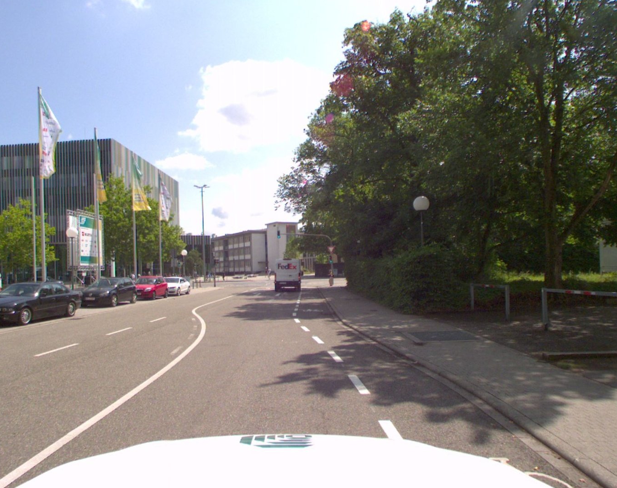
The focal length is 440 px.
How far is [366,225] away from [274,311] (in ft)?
21.8

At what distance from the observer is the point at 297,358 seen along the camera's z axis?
765 cm

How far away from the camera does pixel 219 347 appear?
28.8 ft

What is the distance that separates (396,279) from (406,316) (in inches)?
72.5

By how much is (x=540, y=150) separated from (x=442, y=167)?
12.7 ft

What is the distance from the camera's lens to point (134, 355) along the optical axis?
25.9 ft

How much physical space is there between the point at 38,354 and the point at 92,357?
1.36 m

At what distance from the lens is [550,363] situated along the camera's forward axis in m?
6.73

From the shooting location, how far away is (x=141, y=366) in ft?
22.7

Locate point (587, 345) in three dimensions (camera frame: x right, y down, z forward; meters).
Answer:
(4.77, 1.75, 8.04)

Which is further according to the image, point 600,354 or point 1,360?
point 1,360

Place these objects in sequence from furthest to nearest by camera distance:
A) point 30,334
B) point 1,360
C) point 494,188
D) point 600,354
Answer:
1. point 494,188
2. point 30,334
3. point 1,360
4. point 600,354

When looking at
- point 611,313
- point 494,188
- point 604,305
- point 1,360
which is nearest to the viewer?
point 1,360

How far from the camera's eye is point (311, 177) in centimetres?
3766

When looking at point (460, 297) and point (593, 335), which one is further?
point (460, 297)

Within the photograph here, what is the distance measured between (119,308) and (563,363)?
62.6 ft

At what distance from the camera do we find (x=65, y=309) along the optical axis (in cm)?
1636

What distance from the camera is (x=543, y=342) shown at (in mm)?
8454

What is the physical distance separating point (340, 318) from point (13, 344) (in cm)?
902

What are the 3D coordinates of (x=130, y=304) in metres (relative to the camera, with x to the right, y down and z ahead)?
(-9.93, 3.29, 23.66)

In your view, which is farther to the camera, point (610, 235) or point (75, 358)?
point (610, 235)

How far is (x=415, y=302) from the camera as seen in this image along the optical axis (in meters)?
14.5

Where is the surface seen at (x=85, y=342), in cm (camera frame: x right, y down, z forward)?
(-519, 224, 972)
